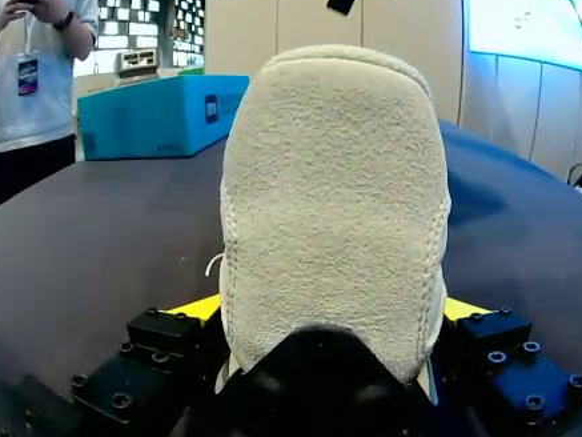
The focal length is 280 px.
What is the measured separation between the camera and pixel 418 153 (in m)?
0.07

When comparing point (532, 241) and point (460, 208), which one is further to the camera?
point (460, 208)

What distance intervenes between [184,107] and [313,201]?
42.5cm

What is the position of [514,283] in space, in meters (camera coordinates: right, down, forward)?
(0.150, 0.050, 0.145)

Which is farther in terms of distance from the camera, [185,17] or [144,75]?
[185,17]

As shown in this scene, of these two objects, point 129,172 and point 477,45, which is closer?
point 129,172

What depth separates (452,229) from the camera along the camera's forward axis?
217 millimetres

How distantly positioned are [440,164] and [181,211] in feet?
0.83

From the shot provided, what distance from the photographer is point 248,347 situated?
8.7 centimetres

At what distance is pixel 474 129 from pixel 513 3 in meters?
1.08

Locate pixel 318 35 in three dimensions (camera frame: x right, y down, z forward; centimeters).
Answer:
(19.3, -153.3, 200.3)

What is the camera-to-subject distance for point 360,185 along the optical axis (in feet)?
0.25

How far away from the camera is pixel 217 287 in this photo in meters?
0.17

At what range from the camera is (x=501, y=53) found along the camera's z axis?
1.24 m

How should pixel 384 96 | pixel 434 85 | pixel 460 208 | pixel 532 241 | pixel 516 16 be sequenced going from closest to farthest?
pixel 384 96 → pixel 532 241 → pixel 460 208 → pixel 516 16 → pixel 434 85

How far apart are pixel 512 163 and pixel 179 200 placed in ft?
1.75

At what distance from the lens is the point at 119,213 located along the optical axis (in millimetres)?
272

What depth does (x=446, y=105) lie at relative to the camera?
1.80 m

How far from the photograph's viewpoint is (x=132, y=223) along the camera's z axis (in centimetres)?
25.2

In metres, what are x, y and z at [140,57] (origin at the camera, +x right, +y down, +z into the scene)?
(-2.018, -1.945, 2.804)

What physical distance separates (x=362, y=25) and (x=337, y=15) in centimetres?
24.4

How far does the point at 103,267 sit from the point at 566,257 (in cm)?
38.3

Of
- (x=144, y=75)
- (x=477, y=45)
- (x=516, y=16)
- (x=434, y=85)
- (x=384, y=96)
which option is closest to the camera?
(x=384, y=96)
